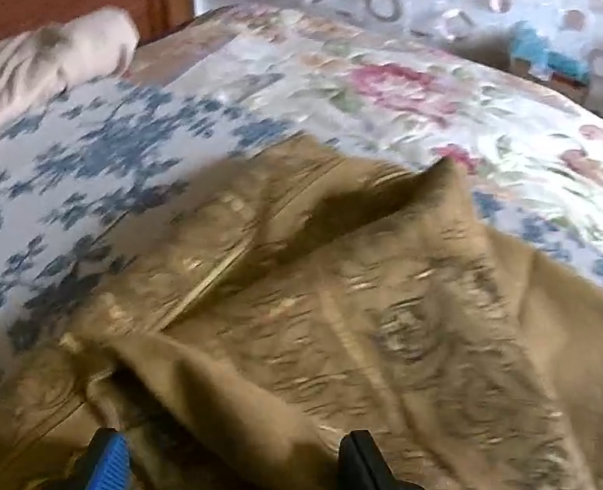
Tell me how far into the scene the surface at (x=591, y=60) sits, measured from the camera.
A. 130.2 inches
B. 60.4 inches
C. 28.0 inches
B
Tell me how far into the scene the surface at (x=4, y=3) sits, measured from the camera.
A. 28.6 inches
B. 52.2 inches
A
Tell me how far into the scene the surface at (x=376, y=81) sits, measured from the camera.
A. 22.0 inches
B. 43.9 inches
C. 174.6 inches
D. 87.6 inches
B
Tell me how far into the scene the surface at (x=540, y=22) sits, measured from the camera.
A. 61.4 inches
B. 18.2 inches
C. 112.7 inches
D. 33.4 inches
A
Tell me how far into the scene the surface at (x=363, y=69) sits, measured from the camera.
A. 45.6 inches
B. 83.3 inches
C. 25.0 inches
A
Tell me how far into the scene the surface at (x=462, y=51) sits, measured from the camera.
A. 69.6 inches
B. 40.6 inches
A
